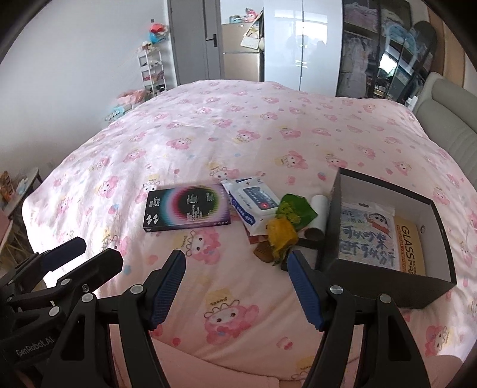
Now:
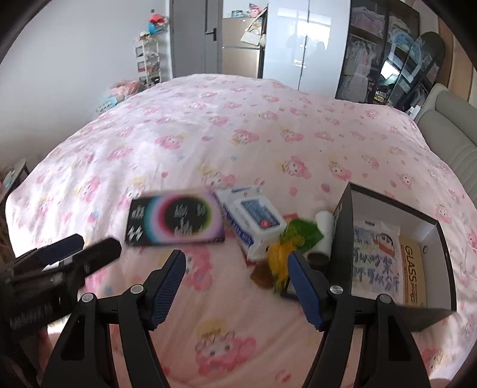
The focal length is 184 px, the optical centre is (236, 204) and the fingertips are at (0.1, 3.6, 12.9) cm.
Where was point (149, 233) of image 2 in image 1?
[165, 219]
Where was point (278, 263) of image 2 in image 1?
[275, 235]
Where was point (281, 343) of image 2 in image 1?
[282, 310]
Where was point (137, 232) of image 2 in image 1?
[154, 218]
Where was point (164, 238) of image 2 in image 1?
[178, 222]
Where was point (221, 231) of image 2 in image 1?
[227, 215]
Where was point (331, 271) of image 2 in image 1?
[326, 245]
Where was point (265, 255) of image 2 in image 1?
[265, 232]
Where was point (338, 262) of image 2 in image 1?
[331, 236]
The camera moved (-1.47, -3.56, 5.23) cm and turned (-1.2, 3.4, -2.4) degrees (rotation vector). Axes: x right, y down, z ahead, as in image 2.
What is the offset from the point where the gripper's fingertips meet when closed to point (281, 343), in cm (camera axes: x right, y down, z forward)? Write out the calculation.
Match in image 1: (282, 310)
Lens distortion: too large to triangulate
Depth by eye ~ 20.6 cm
Right of the camera ~ 6.6 cm
Down from the camera ~ 20.2 cm
From the fingertips = (right, down, depth) - fingertips = (6.6, 20.2, 20.6) - (0.1, 3.6, 12.9) = (6.5, 16.6, 7.7) cm
Between the fingers? no
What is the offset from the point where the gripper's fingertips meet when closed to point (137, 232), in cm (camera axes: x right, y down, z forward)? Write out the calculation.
Match in image 1: (154, 218)
Lens distortion: too large to triangulate
Depth by eye ~ 29.5 cm
Right of the camera ~ -17.8 cm
Down from the camera ~ 5.0 cm
From the fingertips = (right, down, depth) - fingertips = (-17.8, 5.0, 29.5) - (0.1, 3.6, 12.9) = (-17.9, 1.4, 16.6) cm
Between the fingers? no
